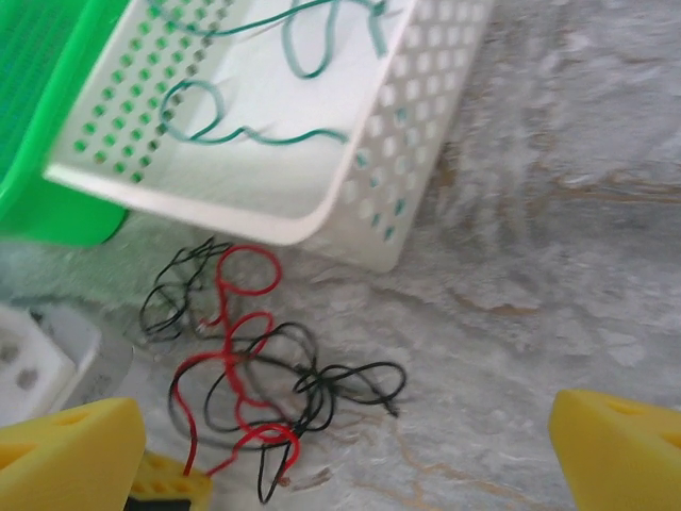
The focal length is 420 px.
(1) Any idea how far the table located at column 553, row 245 is from the white basket located at column 420, row 149?
Solution: 7.6 cm
(2) What distance is there between the spot at pixel column 472, row 480 and the spot at pixel column 635, row 16?
Solution: 22.9 cm
(3) What's the depth to the spot at pixel column 635, row 16?
Solution: 20.1 cm
(4) Depth estimate for the spot at pixel column 576, row 345, please.
Solution: 16.6 cm
